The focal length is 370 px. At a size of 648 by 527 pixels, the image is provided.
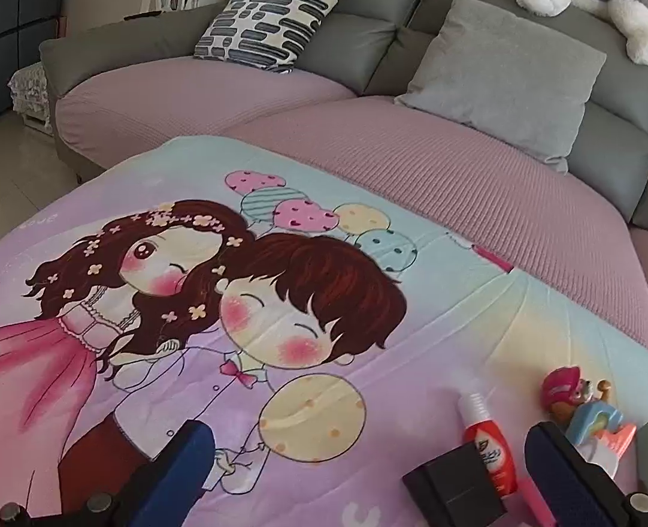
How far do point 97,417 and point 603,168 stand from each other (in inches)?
39.57

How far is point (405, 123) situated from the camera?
2.148ft

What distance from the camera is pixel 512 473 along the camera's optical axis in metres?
0.173

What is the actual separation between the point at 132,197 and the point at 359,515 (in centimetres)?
35.9

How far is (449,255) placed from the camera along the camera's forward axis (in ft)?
1.151

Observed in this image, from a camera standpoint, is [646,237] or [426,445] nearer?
[426,445]

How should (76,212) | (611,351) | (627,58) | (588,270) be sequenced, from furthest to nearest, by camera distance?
1. (627,58)
2. (588,270)
3. (76,212)
4. (611,351)

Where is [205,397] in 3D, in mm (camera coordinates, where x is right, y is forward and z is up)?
(-76, 213, -81)

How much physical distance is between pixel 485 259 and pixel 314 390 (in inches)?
9.42

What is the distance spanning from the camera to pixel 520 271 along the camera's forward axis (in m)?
0.363

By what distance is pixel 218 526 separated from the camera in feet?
0.499

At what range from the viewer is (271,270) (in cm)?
29.6

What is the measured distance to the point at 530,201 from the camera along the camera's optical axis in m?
0.498

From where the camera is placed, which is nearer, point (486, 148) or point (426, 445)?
point (426, 445)

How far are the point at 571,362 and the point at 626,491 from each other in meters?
0.129

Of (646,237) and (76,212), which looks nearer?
(76,212)

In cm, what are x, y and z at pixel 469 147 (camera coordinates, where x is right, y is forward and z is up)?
(25.5, 61.2, 22.0)

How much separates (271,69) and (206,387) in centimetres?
92.0

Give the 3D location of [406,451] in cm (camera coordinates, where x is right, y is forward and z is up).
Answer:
(4.9, 19.9, -11.3)

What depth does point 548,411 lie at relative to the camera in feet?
0.736

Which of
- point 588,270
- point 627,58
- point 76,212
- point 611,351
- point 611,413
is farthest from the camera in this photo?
point 627,58

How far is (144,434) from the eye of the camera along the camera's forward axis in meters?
0.184

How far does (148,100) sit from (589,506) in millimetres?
917
